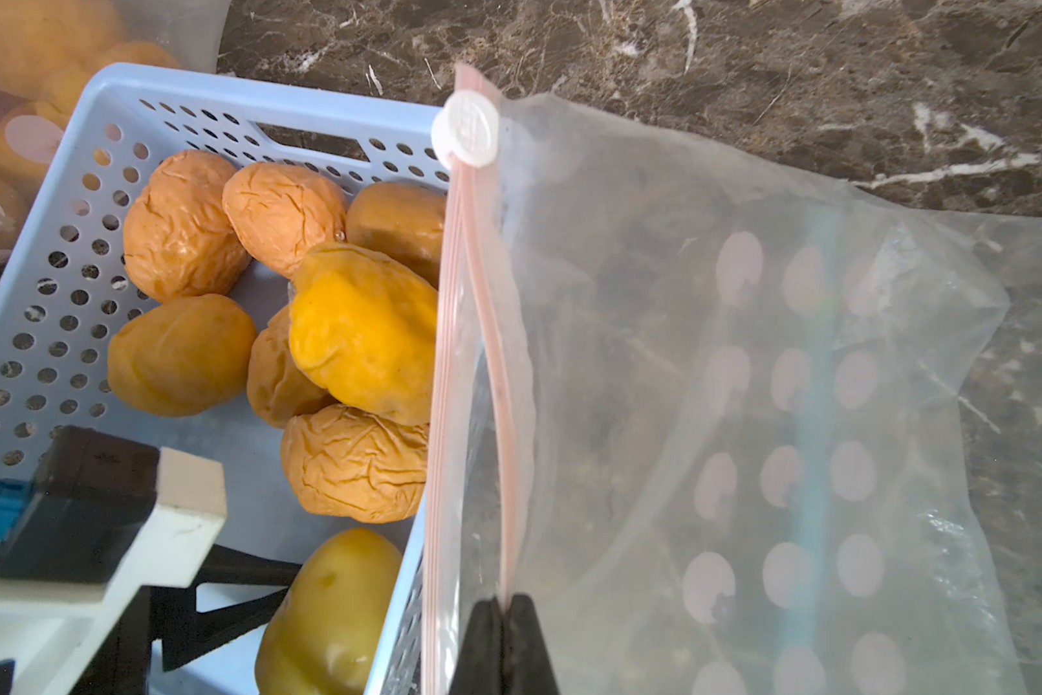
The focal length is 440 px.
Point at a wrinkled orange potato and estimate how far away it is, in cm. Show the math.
Location: (282, 203)
Endpoints: (241, 241), (325, 178)
Size in pixels = √((325 − 241)² + (241 − 178)²) = 105 px
Physical size ≈ 5.8 cm
Depth = focal length × physical size / size in pixels = 440 × 5.8 / 105 = 24.3 cm
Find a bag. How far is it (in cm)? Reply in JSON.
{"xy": [760, 553], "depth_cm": 20.8}
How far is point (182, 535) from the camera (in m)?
0.126
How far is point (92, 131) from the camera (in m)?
0.237
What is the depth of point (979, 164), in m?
0.222
